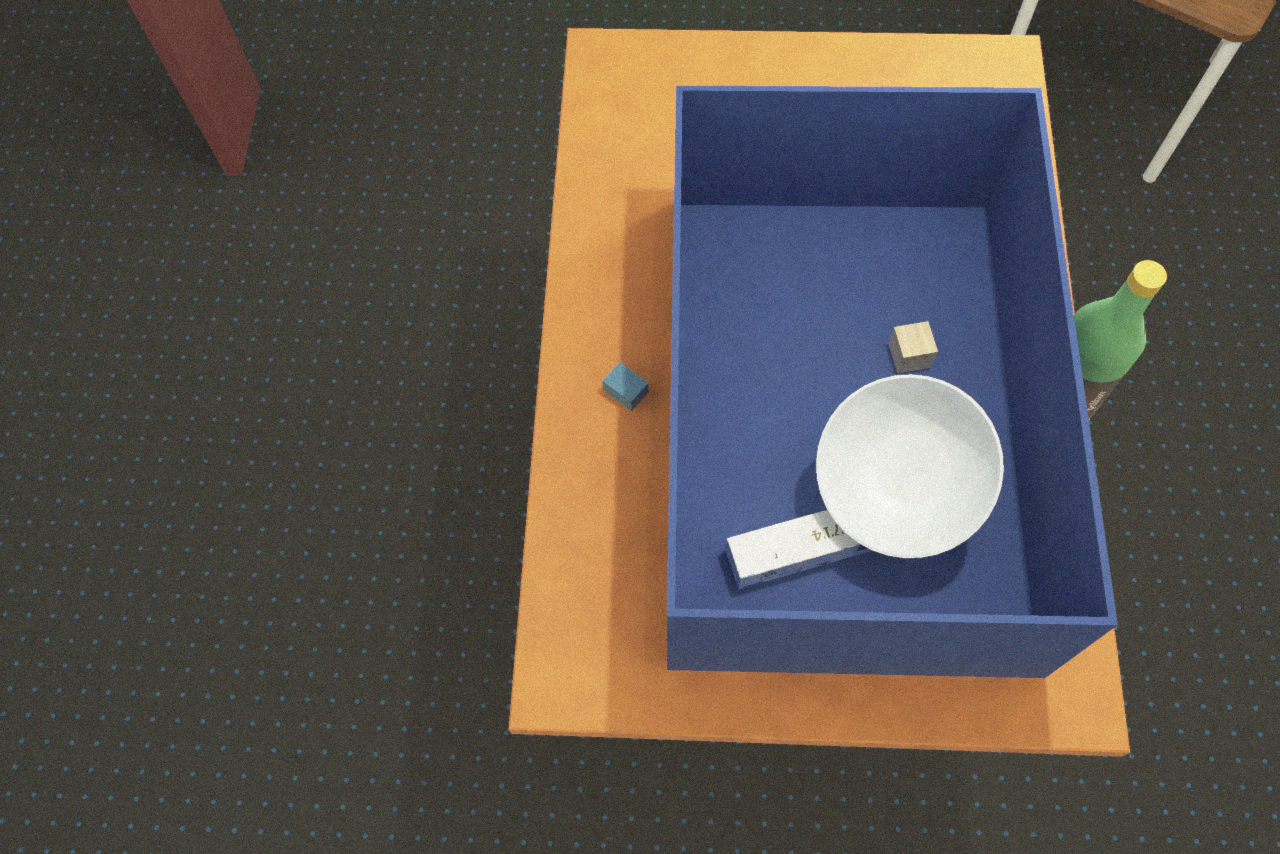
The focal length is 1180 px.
Estimate how far from the lens the bowl at (909, 466) is. Report lengths in m.
Answer: Roughly 1.27 m.
Estimate the real-world distance between the spot at pixel (438, 114) and the box at (789, 548). Report lengths in m.
Answer: Roughly 1.77 m.
What's the distance to the block at (625, 386) from the camera position? Report lengths in m.
Answer: Roughly 1.37 m.
